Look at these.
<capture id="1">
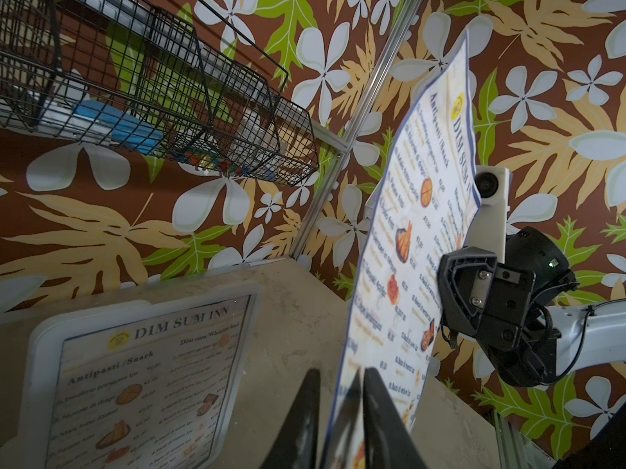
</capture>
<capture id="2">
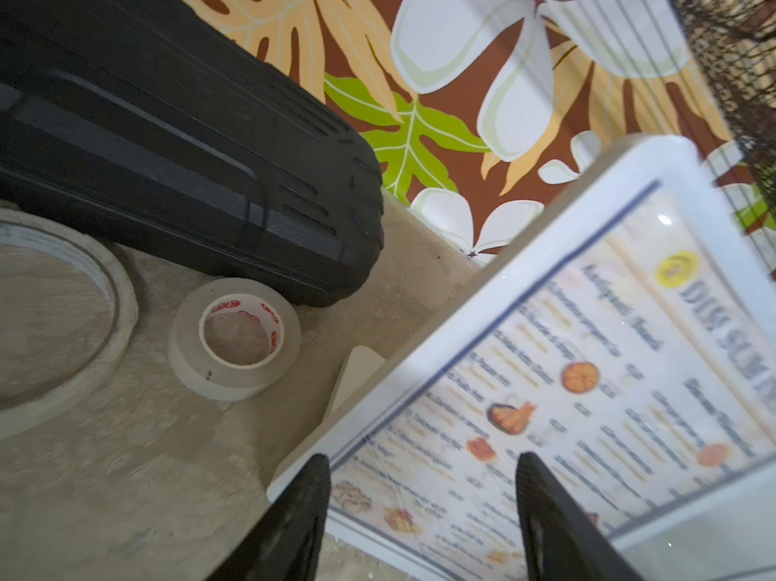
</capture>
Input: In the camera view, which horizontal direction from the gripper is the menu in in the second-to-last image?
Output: left
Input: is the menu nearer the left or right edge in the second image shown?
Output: right
